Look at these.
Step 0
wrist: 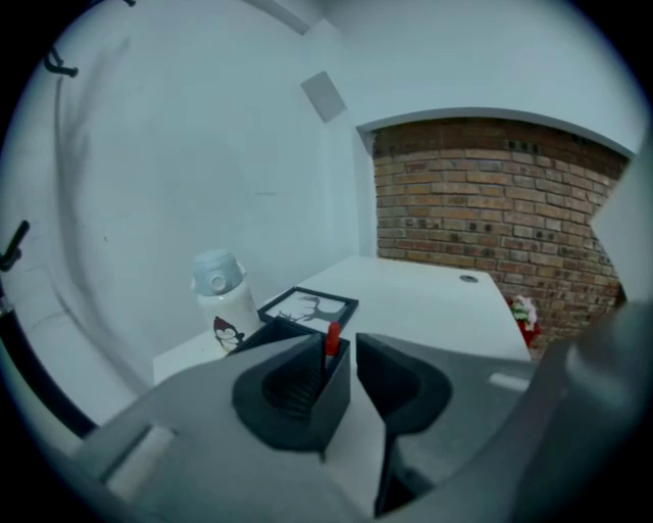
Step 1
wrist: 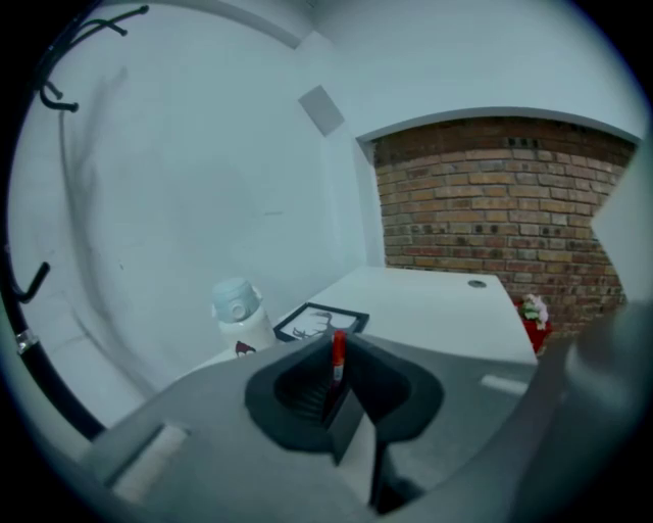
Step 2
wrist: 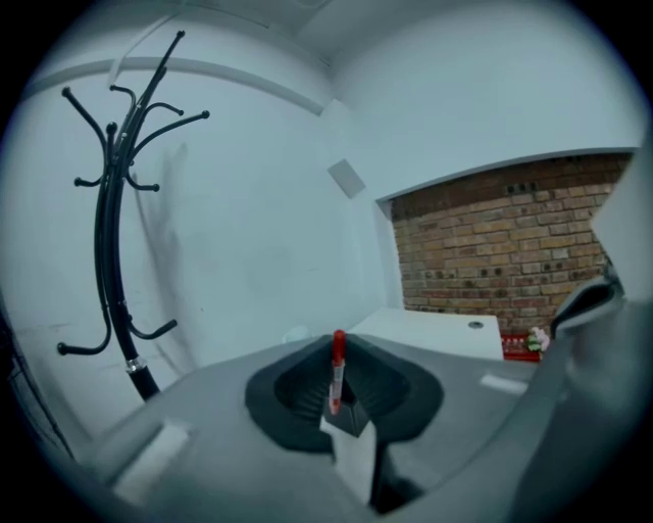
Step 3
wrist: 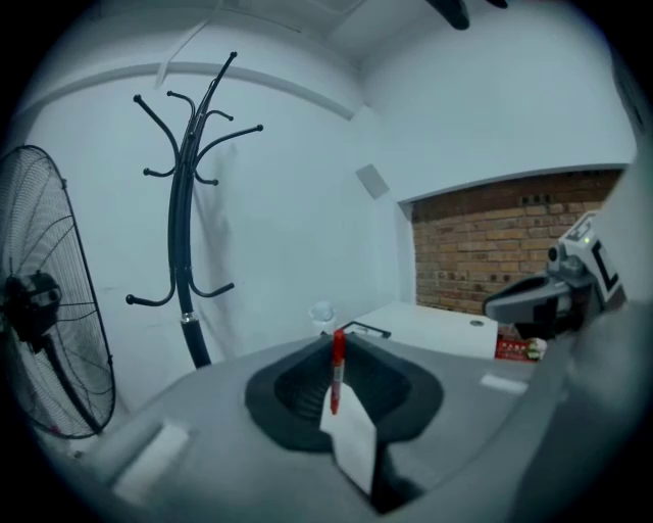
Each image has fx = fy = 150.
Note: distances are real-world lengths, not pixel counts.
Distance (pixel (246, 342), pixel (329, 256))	0.538 m
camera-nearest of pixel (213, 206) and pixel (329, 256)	pixel (213, 206)
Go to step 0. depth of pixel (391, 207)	0.760 m
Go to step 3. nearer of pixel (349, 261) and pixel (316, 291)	pixel (316, 291)
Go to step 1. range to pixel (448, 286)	0.422 m
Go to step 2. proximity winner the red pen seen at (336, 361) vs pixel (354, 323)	the red pen seen at (336, 361)
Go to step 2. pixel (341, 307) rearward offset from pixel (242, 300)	0.303 m
